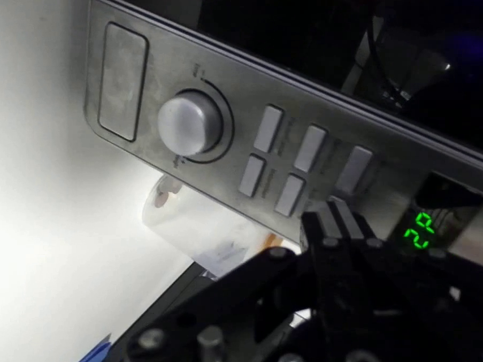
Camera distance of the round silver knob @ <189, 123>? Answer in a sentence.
The round silver knob @ <189, 123> sits 19.8 cm from the camera.
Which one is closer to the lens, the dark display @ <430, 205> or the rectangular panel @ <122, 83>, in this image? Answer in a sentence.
Between the rectangular panel @ <122, 83> and the dark display @ <430, 205>, the nearer to the camera turns out to be the dark display.
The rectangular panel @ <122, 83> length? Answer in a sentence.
Physically, the rectangular panel @ <122, 83> is about 6.4 cm in length.
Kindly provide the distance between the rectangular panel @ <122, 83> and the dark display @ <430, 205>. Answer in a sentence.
Taking depth into account, the rectangular panel @ <122, 83> and the dark display @ <430, 205> are 17.5 cm apart.
